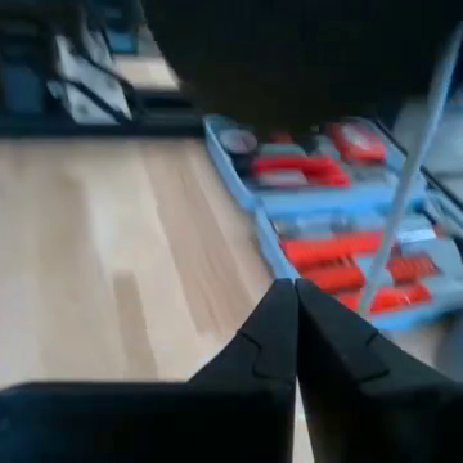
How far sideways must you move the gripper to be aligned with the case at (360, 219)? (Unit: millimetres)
79 mm right
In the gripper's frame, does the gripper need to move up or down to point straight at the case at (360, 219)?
down
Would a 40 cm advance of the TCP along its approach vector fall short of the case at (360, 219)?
no
